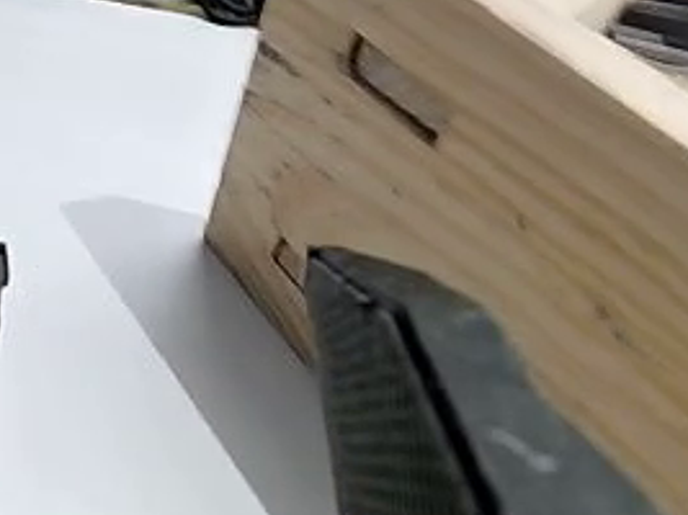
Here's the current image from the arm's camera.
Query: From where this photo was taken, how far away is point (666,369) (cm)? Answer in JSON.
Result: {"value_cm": 19.5}
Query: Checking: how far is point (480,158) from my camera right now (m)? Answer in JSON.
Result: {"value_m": 0.211}
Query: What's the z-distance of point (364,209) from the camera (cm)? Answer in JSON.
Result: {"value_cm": 24.4}
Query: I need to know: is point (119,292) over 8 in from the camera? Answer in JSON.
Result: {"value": true}
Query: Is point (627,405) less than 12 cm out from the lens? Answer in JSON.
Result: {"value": false}
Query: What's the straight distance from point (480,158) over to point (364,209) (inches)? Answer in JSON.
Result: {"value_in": 1.7}
